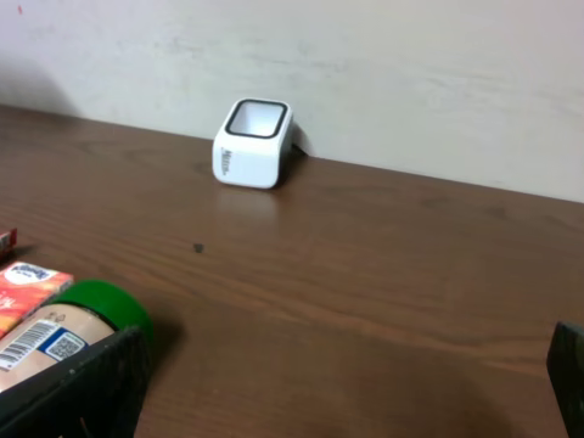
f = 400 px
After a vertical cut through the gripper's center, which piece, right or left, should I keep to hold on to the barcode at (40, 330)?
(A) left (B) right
(A)
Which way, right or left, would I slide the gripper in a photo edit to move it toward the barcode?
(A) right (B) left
(B)
